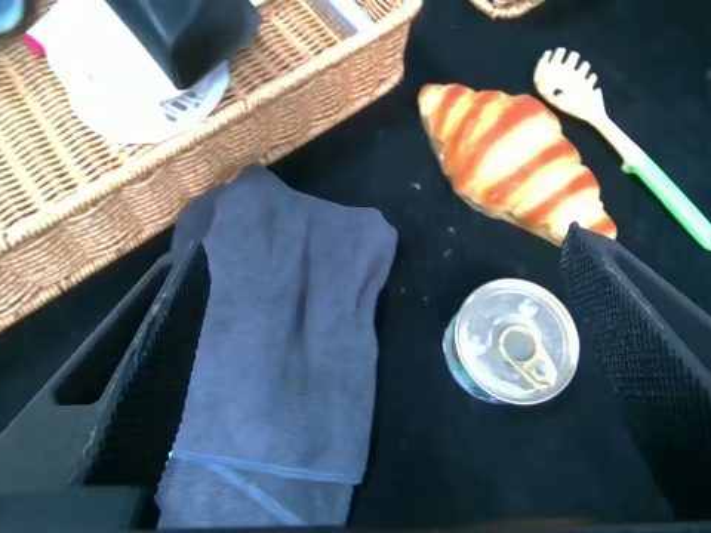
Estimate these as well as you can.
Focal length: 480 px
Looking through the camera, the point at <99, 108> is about 0.301 metres away.
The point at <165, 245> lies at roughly 0.292 metres from the camera.
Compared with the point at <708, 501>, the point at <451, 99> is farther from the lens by 0.229 metres.
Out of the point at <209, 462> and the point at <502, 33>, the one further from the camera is the point at <502, 33>.
